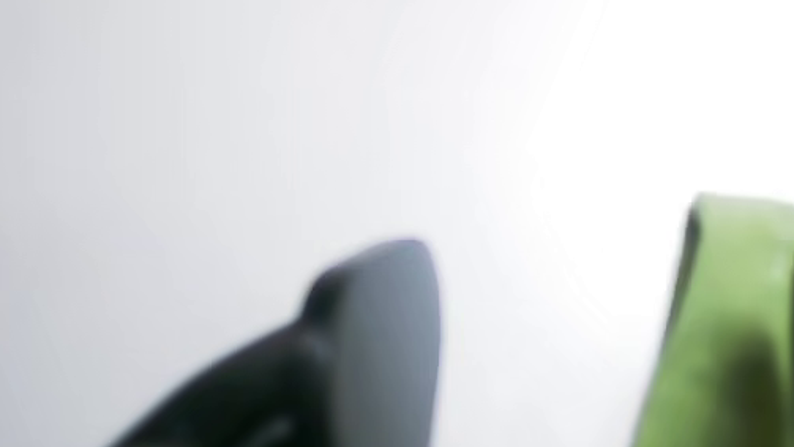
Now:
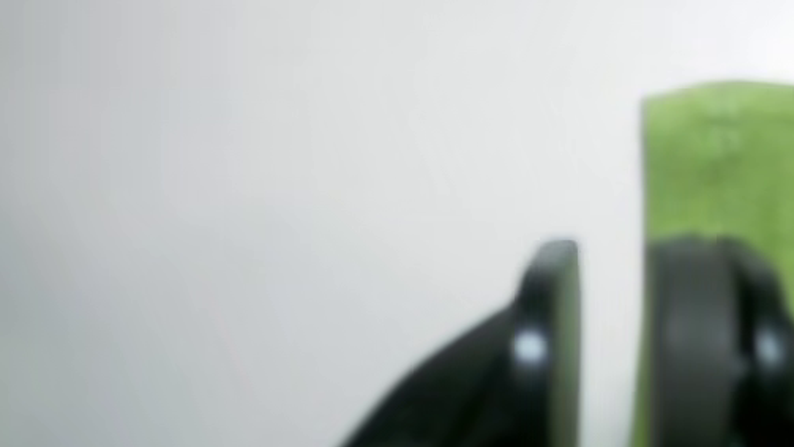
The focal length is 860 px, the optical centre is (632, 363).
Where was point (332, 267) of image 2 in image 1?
[187, 321]
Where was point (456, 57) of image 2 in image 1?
[393, 117]
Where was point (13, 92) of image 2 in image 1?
out of view
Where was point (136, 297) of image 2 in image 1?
out of view
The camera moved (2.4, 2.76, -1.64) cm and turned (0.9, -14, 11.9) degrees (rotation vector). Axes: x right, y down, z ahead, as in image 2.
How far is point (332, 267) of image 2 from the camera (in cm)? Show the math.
In image 1: (187, 321)
Lens distortion: small
With the camera's turn undone = (187, 321) rotated by (-0.9, 14, -11.9) degrees = (429, 402)
Disparity in y = 402 - 267 = 135 px
Pixels from centre = 402 - 363 = 39 px
Depth = (focal length · move down - pixels from centre · move ahead) / disparity = (860 · 2.76 - 39 · (-1.64)) / 135 = (2373.6 - (-63.96)) / 135 = 2437.56 / 135 = 18.1 cm
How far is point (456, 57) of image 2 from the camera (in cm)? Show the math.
In image 1: (393, 117)
Lens distortion: small
With the camera's turn undone = (393, 117) rotated by (-0.9, 14, -11.9) degrees = (567, 172)
Disparity in y = 172 - 57 = 115 px
Pixels from centre = 172 - 363 = -191 px
Depth = (focal length · move down - pixels from centre · move ahead) / disparity = (860 · 2.76 - (-191) · (-1.64)) / 115 = (2373.6 - 313.24) / 115 = 2060.36 / 115 = 17.9 cm
